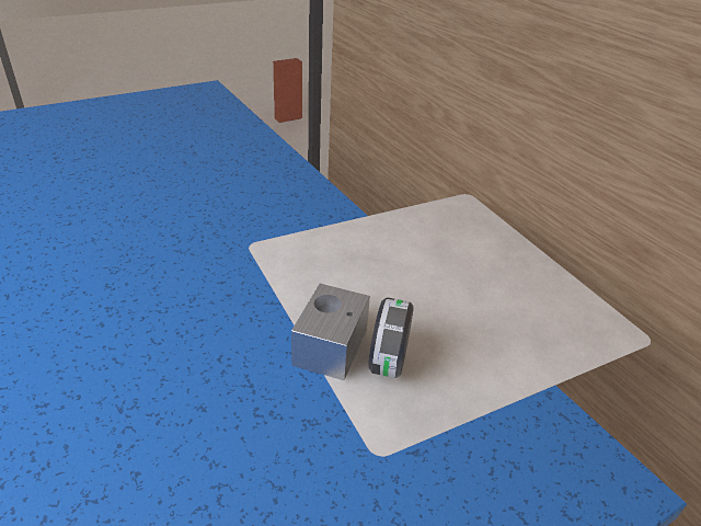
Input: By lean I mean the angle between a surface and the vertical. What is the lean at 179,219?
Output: 90°
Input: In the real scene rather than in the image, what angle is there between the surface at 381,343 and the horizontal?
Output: 57°
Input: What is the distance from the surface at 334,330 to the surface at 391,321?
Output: 7cm
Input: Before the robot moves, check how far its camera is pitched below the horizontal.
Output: 37°
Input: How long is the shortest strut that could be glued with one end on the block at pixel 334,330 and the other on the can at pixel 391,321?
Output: 2cm
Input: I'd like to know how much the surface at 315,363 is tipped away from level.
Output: 90°
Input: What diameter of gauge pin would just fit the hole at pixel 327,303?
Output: 3cm
